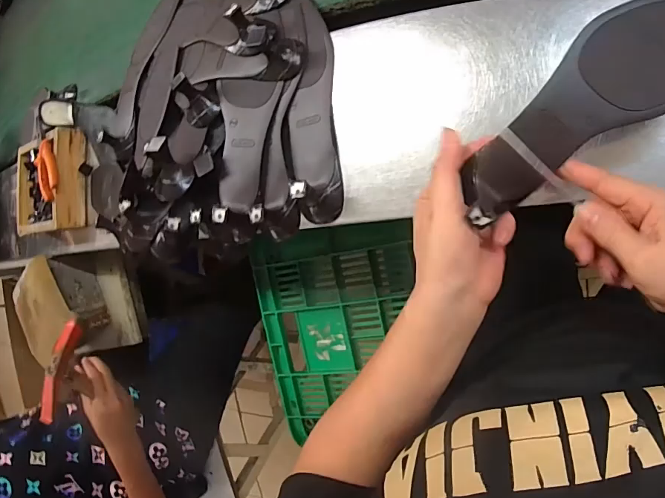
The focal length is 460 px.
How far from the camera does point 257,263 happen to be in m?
0.777

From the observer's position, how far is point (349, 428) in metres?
0.343

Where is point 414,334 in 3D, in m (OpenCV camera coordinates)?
(0.056, 0.060, 0.314)

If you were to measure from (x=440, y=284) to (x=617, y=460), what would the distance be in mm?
160

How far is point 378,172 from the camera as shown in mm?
419

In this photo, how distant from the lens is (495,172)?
0.300 meters

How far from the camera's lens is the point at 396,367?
0.323 m

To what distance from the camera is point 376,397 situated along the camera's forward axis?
0.331 metres

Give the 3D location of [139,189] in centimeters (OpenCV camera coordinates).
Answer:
(-24.7, -6.9, 53.7)

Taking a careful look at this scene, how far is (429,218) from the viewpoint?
1.001ft

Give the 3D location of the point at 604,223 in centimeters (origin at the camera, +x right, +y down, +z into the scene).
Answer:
(17.5, -1.6, 25.7)

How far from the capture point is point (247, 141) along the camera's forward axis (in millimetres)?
452

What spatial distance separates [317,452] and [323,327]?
1.235ft

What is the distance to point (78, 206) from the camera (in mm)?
648
